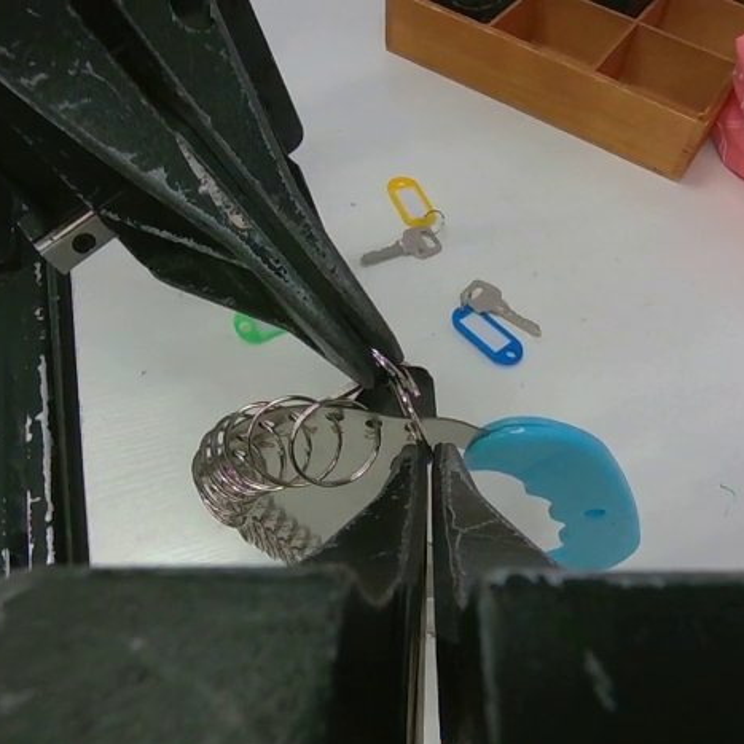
To stretch a string straight from the camera to one object, which needs the shorter string, the yellow tag seen at (402, 187) or the light blue curved segment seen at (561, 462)?
A. the light blue curved segment
B. the yellow tag
A
Put a dot at the midpoint of the light blue curved segment and the yellow tag seen at (402, 187): is the yellow tag seen at (402, 187) to the dot's right or left?
A. left
B. right
A
After flipping this image so left swaps with right, is the light blue curved segment on the right or left?
A. right
B. left
B
